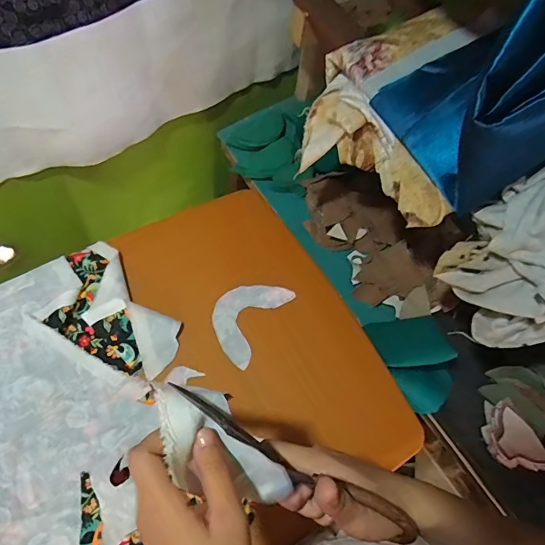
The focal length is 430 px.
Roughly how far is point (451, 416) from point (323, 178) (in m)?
0.458

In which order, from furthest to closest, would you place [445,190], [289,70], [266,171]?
1. [289,70]
2. [266,171]
3. [445,190]

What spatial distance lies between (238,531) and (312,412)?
0.324 meters

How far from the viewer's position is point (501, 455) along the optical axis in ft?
2.020

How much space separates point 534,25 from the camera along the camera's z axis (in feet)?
1.354

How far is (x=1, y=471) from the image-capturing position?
1.487 feet

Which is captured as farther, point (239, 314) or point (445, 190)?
point (239, 314)

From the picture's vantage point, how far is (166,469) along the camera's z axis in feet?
0.754

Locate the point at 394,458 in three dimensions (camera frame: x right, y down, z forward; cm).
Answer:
(15.0, 23.3, 52.2)

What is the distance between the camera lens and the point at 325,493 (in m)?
0.229

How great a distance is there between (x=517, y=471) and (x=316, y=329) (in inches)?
14.22

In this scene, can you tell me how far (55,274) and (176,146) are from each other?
20.29 inches

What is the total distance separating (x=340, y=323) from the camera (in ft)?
1.992

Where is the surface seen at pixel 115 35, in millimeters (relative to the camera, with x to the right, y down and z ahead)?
(-231, -339, 652)

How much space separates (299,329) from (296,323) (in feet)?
0.037

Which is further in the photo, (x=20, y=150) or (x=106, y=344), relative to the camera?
(x=20, y=150)

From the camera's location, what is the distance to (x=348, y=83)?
564mm

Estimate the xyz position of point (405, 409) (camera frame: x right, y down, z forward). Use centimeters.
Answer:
(17.5, 18.3, 56.3)

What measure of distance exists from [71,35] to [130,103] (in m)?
0.152

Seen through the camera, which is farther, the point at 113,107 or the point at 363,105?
the point at 113,107

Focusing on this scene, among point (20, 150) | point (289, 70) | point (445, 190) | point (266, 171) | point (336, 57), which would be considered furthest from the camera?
point (289, 70)

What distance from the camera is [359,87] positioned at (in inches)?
21.60

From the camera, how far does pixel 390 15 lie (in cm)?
80.2
